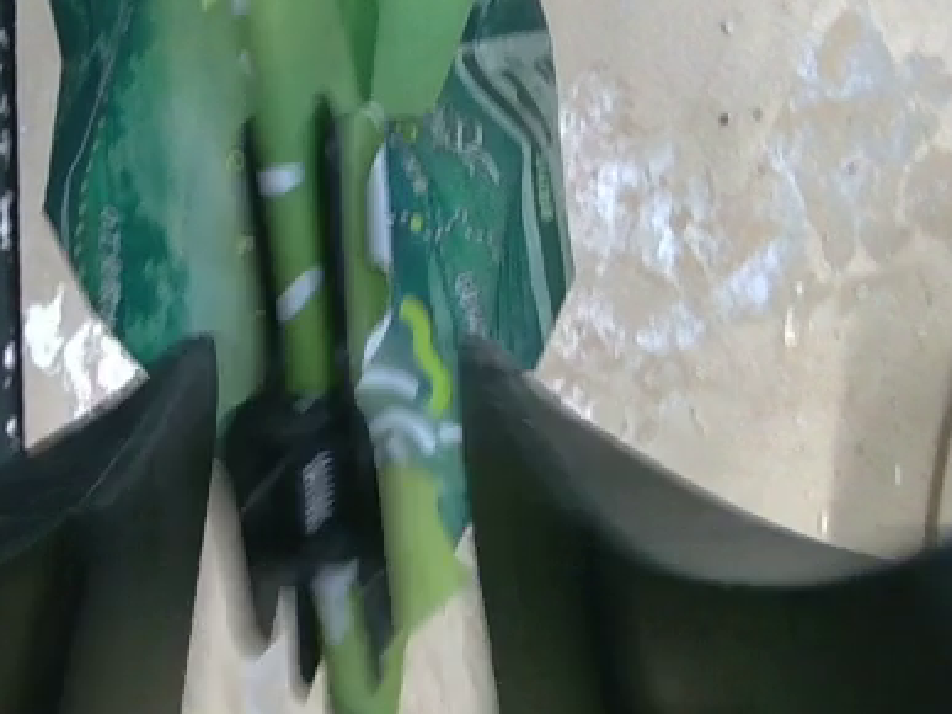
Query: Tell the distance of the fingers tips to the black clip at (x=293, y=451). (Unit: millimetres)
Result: About 18 millimetres
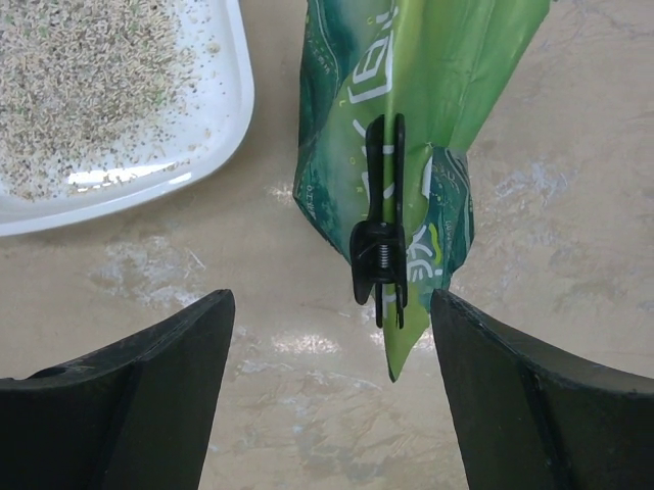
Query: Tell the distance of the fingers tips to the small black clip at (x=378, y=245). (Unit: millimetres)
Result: About 29 millimetres
